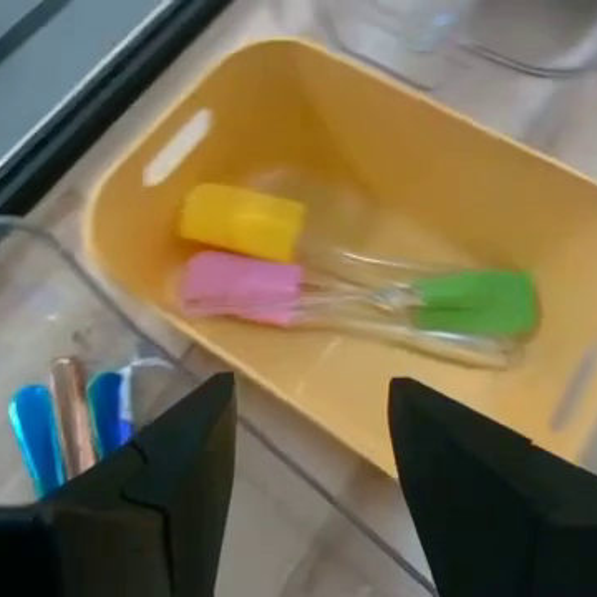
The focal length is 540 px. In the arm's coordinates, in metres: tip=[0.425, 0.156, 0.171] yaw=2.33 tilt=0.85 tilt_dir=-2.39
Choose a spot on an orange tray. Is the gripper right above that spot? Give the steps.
Orange tray: pixel (559, 218)
Where the gripper would land: (289, 505)
Offset right in the picture: about 0.120 m
Offset up in the picture: about 0.109 m
Picture right, in the arm's axes = (cos(yaw), sin(yaw)) = (cos(2.33), sin(2.33)) = (-0.688, 0.725)
Picture up, in the arm's axes = (-sin(yaw), cos(yaw)) = (-0.725, -0.688)
Move = offset right * picture right + offset up * picture up = 0.120 * (-0.688, 0.725) + 0.109 * (-0.725, -0.688) = (-0.162, 0.012) m
Goal = tip + move = (0.425, 0.156) + (-0.162, 0.012) = (0.263, 0.168) m
Distance to move = sqrt((-0.162)^2 + 0.012^2) = 0.162 m
Lined up (within 0.02 m)? 0.162 >= 0.02, so no
